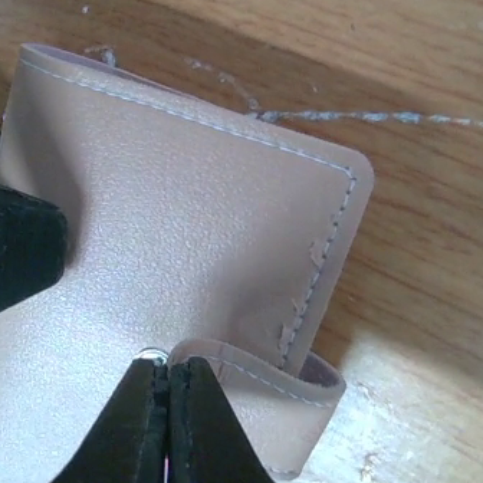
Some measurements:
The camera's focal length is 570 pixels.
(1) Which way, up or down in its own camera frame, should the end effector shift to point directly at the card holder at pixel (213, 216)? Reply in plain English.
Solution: In the camera picture, the vertical way to aim at the card holder at pixel (213, 216) is up.
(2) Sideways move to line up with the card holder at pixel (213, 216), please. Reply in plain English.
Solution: The lateral offset of the card holder at pixel (213, 216) from the gripper fingertips is 7 mm right.
